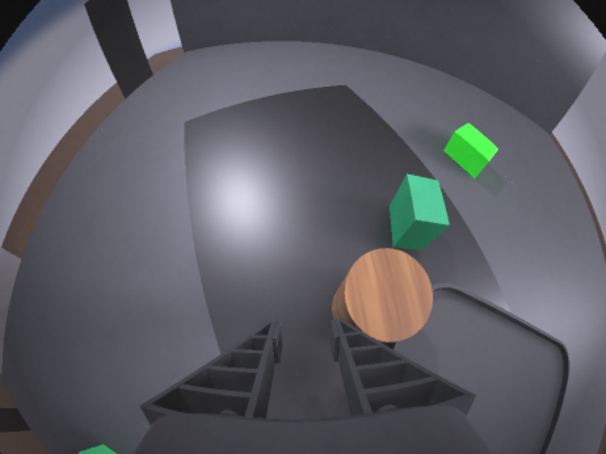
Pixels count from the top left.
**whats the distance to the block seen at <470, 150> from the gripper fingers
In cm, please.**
It's 27.6 cm.

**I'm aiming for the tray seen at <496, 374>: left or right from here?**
Going by the photo, right.

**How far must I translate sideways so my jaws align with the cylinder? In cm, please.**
Roughly 4.3 cm to the right for the cylinder.

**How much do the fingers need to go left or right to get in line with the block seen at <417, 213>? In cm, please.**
I'd say 8.0 cm to the right.

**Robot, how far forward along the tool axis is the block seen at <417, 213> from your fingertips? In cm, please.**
About 4.0 cm along the axis.

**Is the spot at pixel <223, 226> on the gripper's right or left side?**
Left, judging by the image.

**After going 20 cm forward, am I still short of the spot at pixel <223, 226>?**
no

